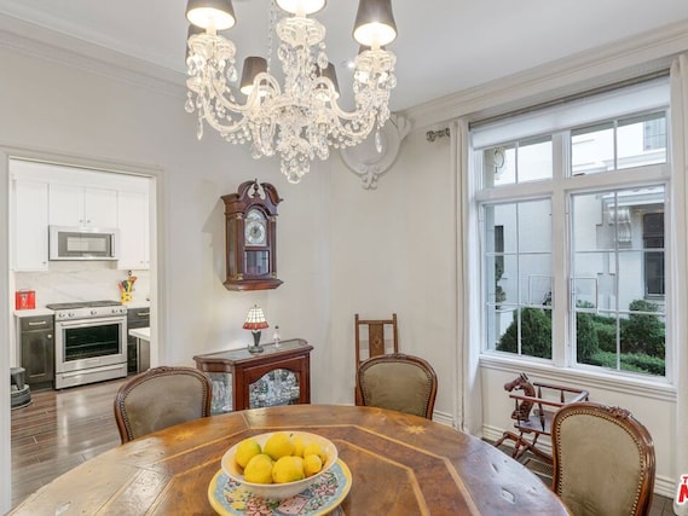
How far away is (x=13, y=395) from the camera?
14.3 feet

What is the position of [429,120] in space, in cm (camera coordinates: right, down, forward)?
(77, -123, 370)

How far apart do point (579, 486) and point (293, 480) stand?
44.1 inches

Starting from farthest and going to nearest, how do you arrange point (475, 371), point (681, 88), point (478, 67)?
point (475, 371), point (478, 67), point (681, 88)

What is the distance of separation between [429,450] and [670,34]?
2757 mm

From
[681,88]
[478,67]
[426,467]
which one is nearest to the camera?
[426,467]

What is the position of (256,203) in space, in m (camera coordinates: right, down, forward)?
(-0.70, -0.44, 3.37)

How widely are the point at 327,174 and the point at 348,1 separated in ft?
6.45

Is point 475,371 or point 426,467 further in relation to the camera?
point 475,371

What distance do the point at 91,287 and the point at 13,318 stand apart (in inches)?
40.4

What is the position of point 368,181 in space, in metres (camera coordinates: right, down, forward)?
(0.23, -0.73, 3.97)

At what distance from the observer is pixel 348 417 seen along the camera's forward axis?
2027mm

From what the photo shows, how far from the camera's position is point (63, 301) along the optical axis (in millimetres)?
5634

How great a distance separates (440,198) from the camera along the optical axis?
12.1 feet

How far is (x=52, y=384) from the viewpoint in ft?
16.6

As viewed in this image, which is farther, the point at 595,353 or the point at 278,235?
the point at 278,235

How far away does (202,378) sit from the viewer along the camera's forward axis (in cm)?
228

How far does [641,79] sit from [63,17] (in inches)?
140

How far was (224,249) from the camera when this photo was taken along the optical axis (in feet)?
11.0

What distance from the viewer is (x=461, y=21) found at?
243 centimetres

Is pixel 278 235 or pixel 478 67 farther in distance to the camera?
pixel 278 235

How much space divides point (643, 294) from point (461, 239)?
52.2 inches

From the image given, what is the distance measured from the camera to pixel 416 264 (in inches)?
152
